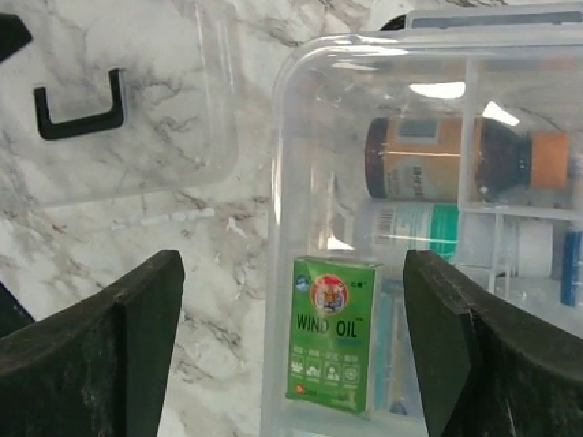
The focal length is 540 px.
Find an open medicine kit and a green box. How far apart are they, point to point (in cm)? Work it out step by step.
Open medicine kit: pixel (277, 204), depth: about 21.0 cm
Green box: pixel (333, 333), depth: about 20.5 cm
Difference across the image: about 5.4 cm
Depth difference = 21.0 - 20.5 = 0.5 cm
Total distance = sqrt(difference across the image^2 + depth difference^2) = sqrt(5.4^2 + 0.5^2) = 5.4 cm
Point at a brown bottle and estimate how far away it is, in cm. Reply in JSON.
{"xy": [445, 160], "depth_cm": 27.8}
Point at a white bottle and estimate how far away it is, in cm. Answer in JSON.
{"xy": [418, 232], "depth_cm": 27.7}
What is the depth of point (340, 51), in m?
0.20
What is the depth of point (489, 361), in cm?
8.2
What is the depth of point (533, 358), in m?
0.07
